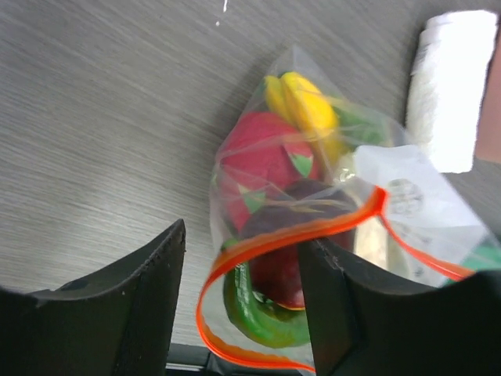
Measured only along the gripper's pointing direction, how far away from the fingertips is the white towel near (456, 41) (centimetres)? About 26.1 centimetres.
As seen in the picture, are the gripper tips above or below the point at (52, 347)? In the picture, the gripper tips are above the point at (52, 347).
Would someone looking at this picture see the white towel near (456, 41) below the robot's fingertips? No.
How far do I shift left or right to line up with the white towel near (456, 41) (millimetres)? Best guess: 235 millimetres right.
